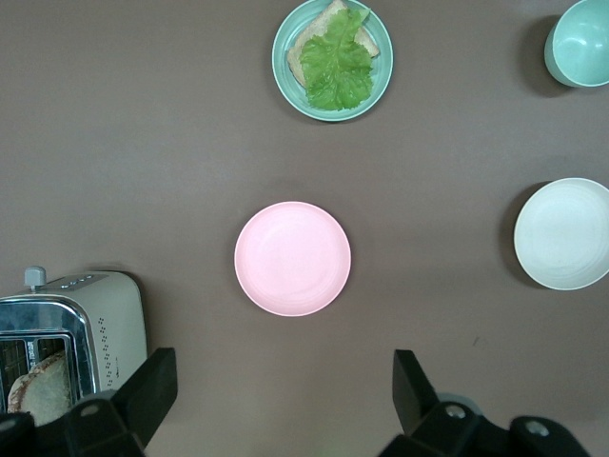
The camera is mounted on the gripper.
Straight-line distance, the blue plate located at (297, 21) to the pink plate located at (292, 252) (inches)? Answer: 15.1 inches
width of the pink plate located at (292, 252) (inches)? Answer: 7.9 inches
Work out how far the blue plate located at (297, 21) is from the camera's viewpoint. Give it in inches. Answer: 23.5 inches
